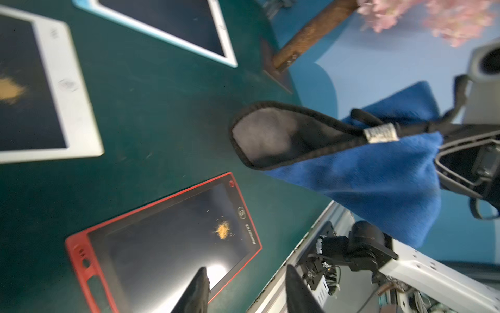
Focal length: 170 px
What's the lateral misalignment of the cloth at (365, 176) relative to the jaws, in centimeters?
right by 11.2 centimeters
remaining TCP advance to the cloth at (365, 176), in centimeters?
8.2 centimeters
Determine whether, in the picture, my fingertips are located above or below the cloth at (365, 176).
below
